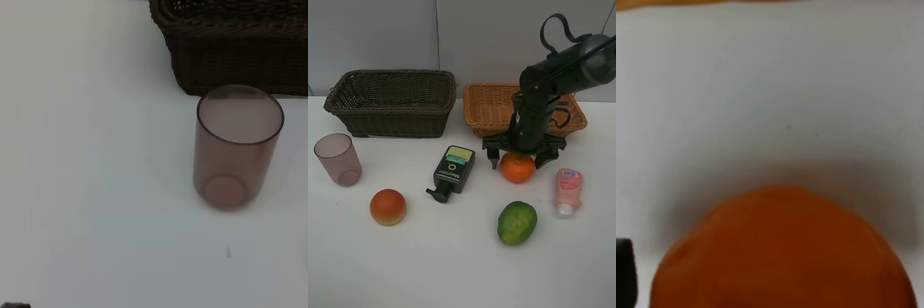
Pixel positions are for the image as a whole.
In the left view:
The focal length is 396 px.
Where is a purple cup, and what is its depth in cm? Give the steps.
Position in the image: (240, 148)
Endpoints: (195, 146), (274, 150)
Size in the image = √((274 − 195)² + (150 − 146)²) = 79 px
True size ≈ 6.8 cm
Distance from the camera = focal length × true size / size in the image = 396 × 6.8 / 79 = 34.1 cm
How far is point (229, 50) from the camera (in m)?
0.431
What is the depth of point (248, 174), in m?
0.352
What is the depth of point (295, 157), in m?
0.446
